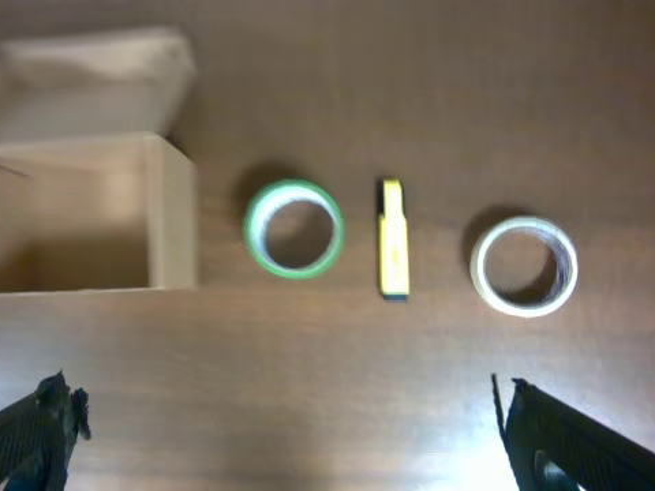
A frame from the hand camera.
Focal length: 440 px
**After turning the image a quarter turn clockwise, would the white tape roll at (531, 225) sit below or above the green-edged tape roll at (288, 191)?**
below

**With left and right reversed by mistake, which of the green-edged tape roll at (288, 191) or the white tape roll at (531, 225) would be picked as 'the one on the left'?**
the white tape roll

